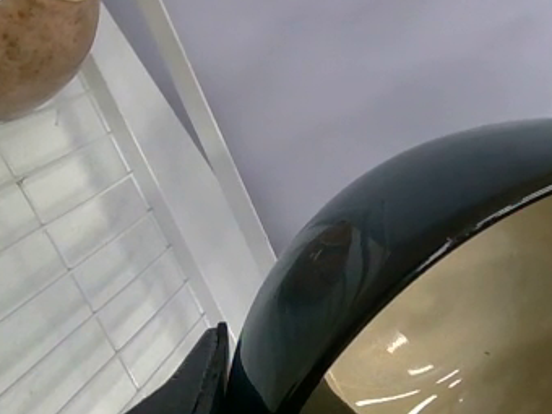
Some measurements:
The surface at [312, 172] further away than the surface at [43, 408]? (Y/N) Answer: Y.
which is nearer, the surface at [229, 21] or the surface at [390, 273] Answer: The surface at [390, 273].
If I'm looking through this camera, how far away is the surface at [207, 198]? In millimetres, please. Answer: Roughly 558 mm.
